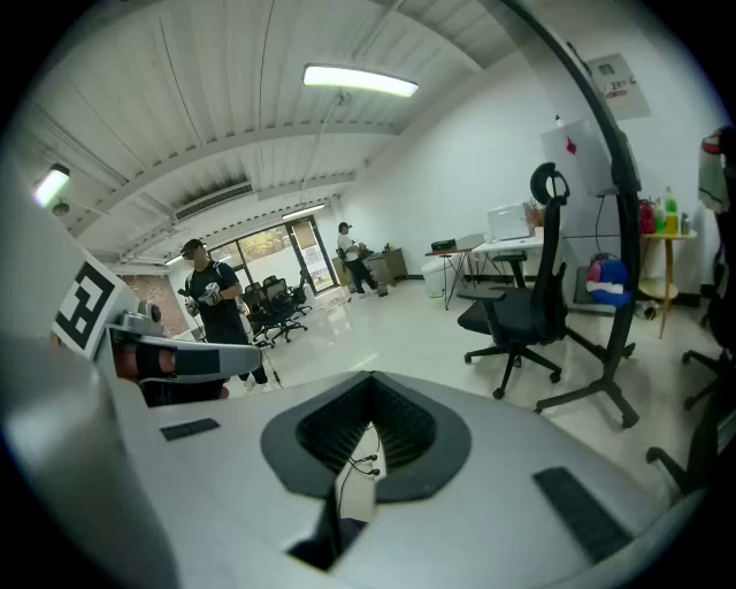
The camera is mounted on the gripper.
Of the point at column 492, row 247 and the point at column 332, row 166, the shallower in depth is the point at column 492, row 247.
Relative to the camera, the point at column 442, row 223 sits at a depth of 8.3 ft.
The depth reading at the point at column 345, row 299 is 12.9 ft.
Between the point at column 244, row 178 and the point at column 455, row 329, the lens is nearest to the point at column 455, row 329.
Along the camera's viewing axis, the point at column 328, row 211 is 16.9 ft out.
